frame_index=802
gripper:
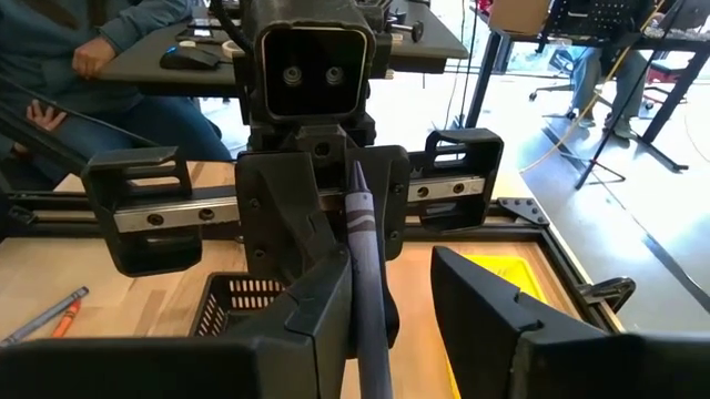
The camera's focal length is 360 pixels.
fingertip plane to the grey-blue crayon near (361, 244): 6 millimeters.
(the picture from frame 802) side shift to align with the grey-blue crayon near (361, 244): Left: 11 millimeters.
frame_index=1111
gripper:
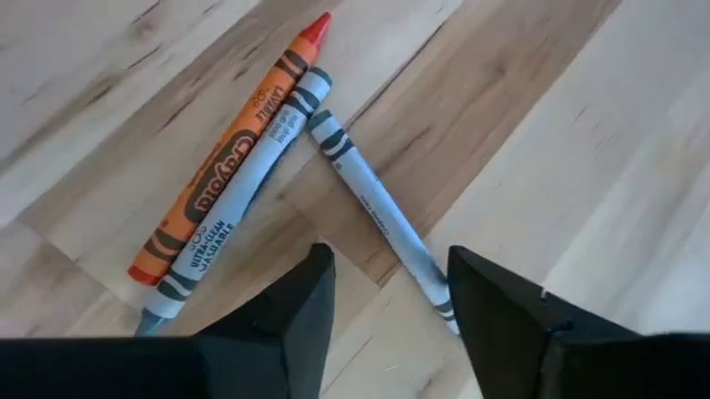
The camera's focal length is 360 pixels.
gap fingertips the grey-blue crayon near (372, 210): 17 millimeters.
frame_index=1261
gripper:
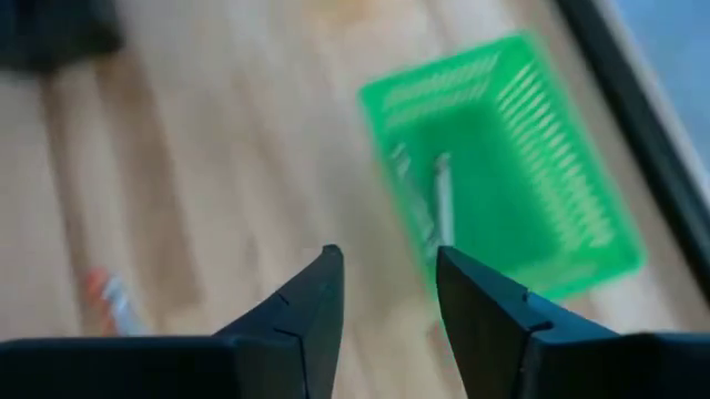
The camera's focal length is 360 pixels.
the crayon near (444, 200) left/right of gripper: Right.
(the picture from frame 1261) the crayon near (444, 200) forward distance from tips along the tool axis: 138 millimeters.
